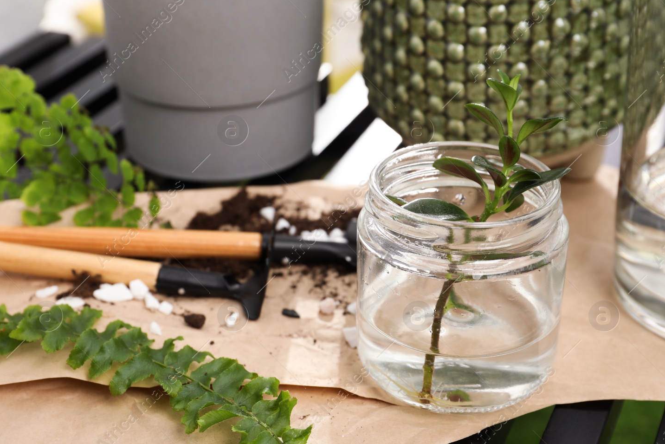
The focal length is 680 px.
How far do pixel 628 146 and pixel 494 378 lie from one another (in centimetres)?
19

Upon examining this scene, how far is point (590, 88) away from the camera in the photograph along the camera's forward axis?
1.60 ft

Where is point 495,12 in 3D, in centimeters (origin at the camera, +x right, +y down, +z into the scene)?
(11, -14, 45)

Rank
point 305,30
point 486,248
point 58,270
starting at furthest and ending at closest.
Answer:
point 305,30 → point 58,270 → point 486,248

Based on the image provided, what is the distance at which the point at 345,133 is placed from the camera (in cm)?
66

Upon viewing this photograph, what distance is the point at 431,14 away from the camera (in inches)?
18.4

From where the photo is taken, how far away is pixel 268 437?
0.31 m

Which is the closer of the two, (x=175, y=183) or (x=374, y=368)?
(x=374, y=368)

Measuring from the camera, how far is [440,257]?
0.34 meters

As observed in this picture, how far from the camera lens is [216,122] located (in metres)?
0.56

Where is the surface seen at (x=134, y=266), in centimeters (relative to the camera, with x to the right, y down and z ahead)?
(-13, 3, 45)

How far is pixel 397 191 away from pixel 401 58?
14cm

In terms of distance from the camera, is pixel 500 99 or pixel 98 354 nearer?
pixel 98 354

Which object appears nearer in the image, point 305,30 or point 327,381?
point 327,381

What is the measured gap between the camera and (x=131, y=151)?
2.00 ft

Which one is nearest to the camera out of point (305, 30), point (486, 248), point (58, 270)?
point (486, 248)

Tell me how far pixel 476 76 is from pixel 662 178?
138 millimetres

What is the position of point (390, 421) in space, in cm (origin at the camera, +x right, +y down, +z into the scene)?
(3, 10, 36)

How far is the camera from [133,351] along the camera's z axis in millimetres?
369

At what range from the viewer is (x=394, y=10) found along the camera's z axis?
0.49 metres

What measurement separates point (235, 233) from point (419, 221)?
19 cm

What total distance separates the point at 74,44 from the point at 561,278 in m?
0.63

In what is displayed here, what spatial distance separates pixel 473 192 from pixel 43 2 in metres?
0.71
